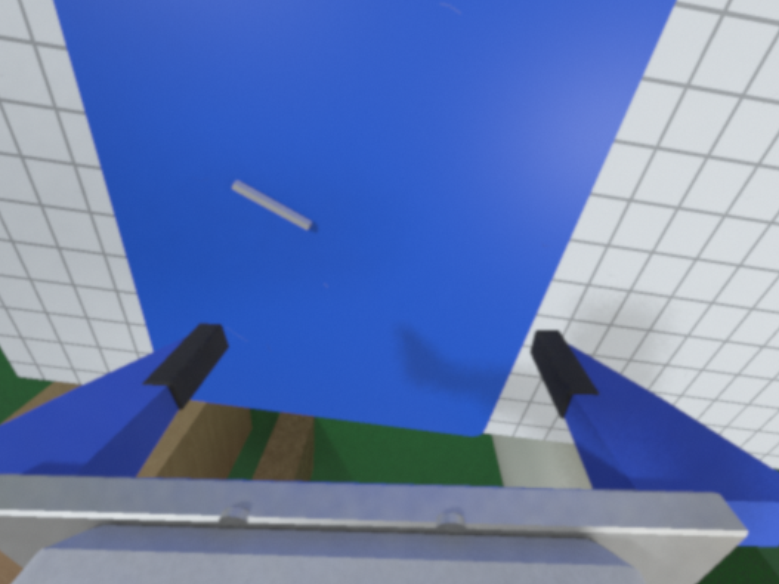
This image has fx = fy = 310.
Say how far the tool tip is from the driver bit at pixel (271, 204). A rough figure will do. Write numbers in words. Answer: One hundred six millimetres
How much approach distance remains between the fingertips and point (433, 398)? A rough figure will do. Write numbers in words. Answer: Eighty-six millimetres
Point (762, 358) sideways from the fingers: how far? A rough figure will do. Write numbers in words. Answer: Right two hundred fifty-four millimetres
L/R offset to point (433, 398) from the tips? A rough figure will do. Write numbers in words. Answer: Right twenty-nine millimetres
